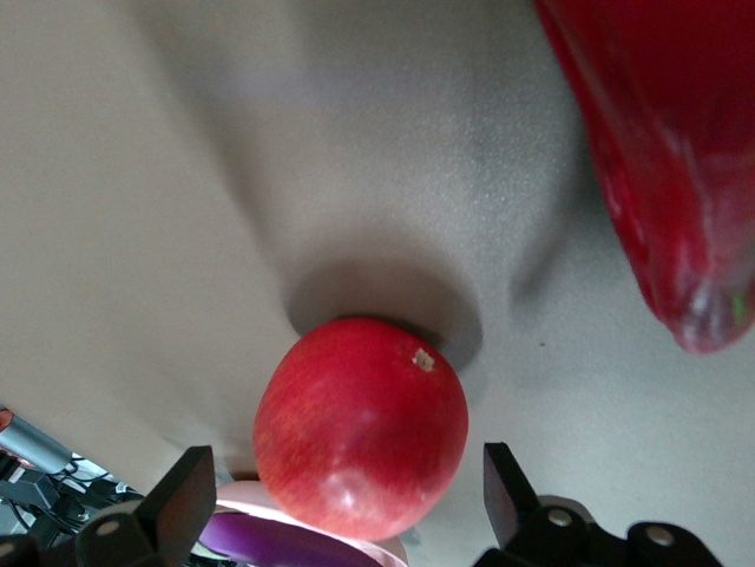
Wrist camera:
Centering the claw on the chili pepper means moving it 51 mm to the right and 102 mm up.
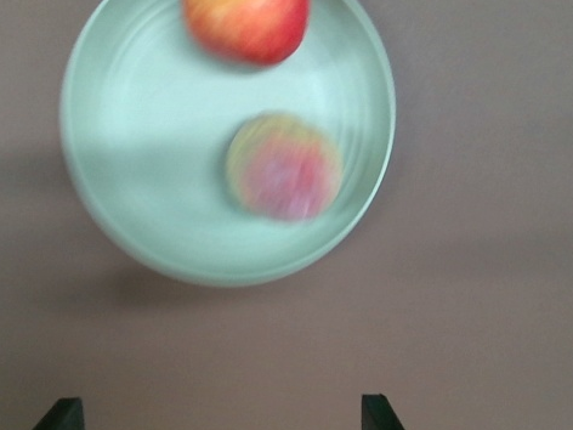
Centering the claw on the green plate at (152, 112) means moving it 61 mm to the left and 125 mm up.
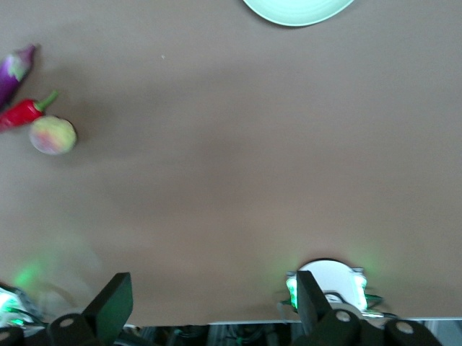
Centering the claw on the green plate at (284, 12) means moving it 95 mm to the right and 279 mm up.
